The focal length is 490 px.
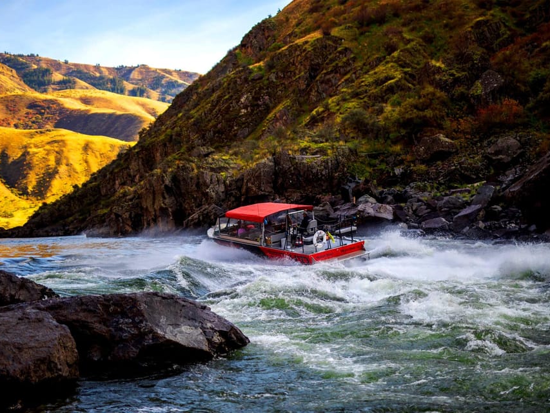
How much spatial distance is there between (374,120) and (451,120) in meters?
6.92

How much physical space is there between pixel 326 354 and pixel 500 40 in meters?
53.6

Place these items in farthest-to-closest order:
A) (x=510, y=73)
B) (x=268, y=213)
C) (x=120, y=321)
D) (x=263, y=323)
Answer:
(x=510, y=73)
(x=268, y=213)
(x=263, y=323)
(x=120, y=321)

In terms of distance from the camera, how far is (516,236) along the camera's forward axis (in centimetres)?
2356

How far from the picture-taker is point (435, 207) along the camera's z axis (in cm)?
3046

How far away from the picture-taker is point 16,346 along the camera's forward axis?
27.0 ft

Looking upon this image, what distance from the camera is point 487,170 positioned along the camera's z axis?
33.5 meters

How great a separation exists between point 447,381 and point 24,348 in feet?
24.8

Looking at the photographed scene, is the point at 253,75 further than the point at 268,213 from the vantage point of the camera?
Yes

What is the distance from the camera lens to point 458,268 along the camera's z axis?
19649 mm

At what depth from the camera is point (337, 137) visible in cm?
4616

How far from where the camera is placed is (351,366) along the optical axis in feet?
33.2

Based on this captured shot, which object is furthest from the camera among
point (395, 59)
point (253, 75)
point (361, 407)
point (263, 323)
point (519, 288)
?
point (253, 75)

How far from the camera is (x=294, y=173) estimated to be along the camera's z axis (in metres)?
41.9

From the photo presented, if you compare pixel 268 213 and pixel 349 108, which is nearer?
pixel 268 213

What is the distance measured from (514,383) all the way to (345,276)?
1035 centimetres

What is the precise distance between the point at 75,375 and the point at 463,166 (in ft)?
103

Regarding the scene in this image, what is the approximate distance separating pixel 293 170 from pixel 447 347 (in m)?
31.8

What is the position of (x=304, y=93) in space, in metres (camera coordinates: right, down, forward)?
(3.74, -14.19, 61.39)

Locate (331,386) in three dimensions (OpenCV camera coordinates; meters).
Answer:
(1.05, 3.38, 9.13)

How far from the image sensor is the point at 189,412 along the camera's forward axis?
809 cm

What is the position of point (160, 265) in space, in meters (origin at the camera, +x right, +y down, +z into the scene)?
(-5.60, 2.88, 23.71)

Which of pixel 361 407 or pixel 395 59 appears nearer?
pixel 361 407
